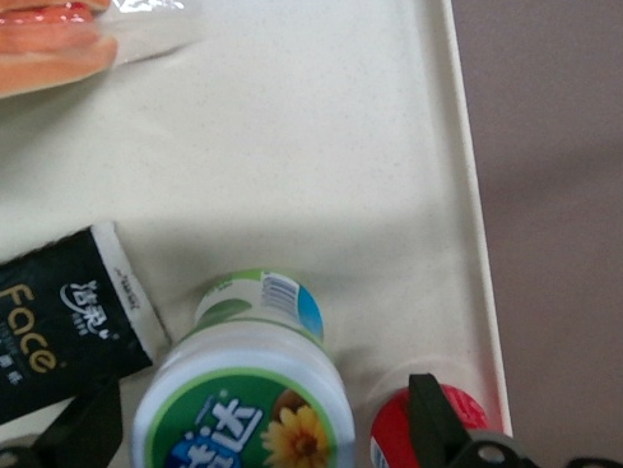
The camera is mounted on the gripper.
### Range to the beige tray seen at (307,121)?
Around 18.5 cm.

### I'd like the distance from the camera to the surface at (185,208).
Somewhere near 18.8 cm.

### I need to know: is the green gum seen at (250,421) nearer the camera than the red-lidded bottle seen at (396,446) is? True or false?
True.

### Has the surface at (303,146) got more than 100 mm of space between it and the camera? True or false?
True.

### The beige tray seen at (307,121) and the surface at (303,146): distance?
They're about 0.9 cm apart.

